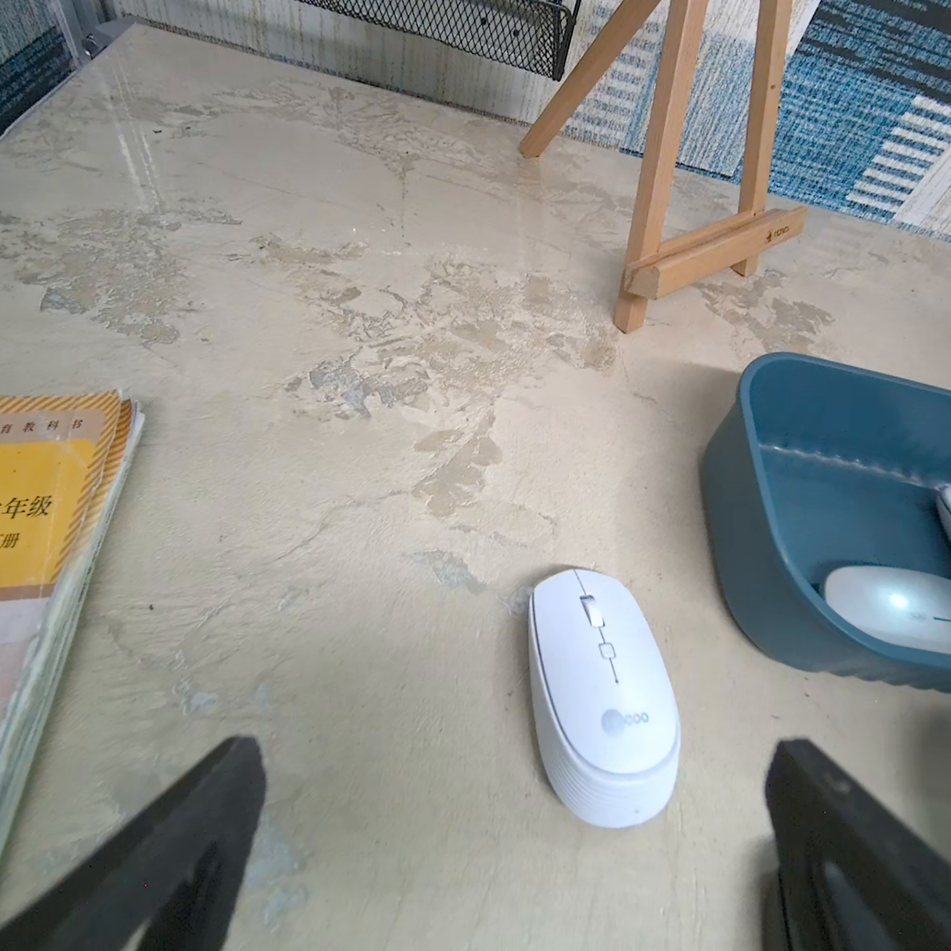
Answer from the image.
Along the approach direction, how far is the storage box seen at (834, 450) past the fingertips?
250 millimeters

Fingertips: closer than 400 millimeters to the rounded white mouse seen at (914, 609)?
Yes

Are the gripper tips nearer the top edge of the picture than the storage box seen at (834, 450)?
No

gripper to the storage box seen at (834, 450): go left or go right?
Right

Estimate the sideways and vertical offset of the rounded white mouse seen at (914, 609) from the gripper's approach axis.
202 millimeters to the right and 98 millimeters down

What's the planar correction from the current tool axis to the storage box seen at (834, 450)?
204 millimeters to the right and 62 millimeters down

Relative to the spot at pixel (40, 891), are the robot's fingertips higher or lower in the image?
Higher

